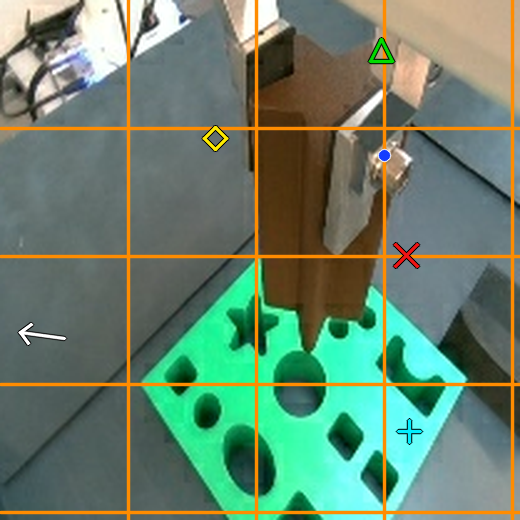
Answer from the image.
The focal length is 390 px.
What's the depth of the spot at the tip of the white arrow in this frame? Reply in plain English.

Roughly 388 millimeters from the viewpoint.

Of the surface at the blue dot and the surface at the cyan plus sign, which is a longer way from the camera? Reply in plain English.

That would be the surface at the cyan plus sign.

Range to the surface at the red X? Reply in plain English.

Approximately 506 millimeters.

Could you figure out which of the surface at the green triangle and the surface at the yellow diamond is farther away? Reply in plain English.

The surface at the yellow diamond, I'd say.

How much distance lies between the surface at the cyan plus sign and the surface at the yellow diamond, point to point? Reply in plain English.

It comes to 330 millimeters.

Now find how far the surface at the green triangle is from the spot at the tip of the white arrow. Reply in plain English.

Straight line: 402 millimeters.

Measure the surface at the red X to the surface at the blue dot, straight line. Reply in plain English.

That's roughly 429 millimeters.

